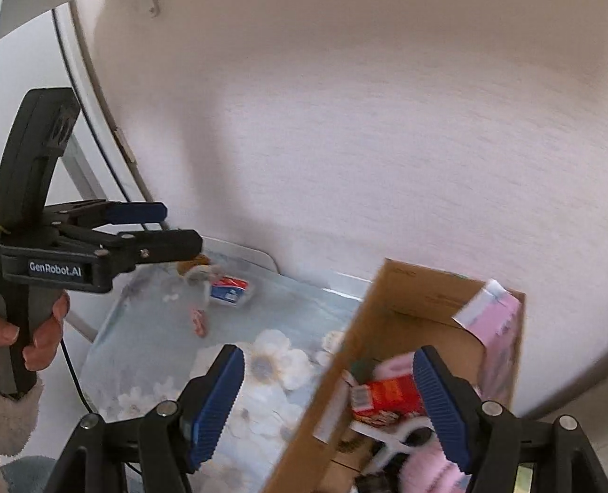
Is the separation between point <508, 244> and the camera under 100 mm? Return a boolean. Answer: False
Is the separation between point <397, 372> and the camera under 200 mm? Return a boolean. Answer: False
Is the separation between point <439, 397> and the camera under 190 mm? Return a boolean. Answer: True
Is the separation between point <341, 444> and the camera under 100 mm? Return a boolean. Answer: False
